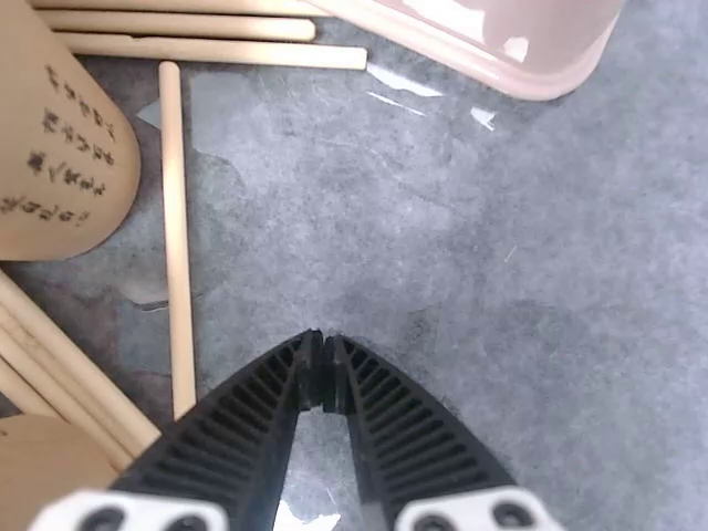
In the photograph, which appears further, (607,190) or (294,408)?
(607,190)

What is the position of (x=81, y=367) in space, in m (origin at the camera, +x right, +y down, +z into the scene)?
(-0.080, 0.029, 0.141)

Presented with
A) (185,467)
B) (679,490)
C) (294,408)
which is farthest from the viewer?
(679,490)

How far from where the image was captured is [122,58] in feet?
0.507

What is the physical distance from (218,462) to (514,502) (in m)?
0.049

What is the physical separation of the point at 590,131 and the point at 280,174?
0.092 m

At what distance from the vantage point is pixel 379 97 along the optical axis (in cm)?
15.0

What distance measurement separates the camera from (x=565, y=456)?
136mm

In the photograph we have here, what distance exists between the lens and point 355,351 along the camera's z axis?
122 mm

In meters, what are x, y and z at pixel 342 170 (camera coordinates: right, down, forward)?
(-0.007, -0.028, 0.148)

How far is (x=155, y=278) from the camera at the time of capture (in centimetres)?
14.5

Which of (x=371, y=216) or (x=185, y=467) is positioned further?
(x=371, y=216)

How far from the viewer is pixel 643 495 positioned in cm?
13.4

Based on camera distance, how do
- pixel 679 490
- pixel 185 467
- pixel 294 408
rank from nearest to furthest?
pixel 185 467, pixel 294 408, pixel 679 490

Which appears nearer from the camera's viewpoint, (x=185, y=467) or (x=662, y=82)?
(x=185, y=467)

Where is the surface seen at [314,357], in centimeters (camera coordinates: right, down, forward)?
(-1.2, 2.3, 12.3)

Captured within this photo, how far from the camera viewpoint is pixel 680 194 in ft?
0.471

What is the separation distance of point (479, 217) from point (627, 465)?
0.078 metres

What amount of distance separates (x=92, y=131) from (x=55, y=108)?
0.050 ft

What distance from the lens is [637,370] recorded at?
13.8 centimetres

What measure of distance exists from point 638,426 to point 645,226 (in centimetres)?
5.6

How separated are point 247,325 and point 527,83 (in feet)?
0.336

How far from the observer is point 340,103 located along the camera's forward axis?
150 millimetres
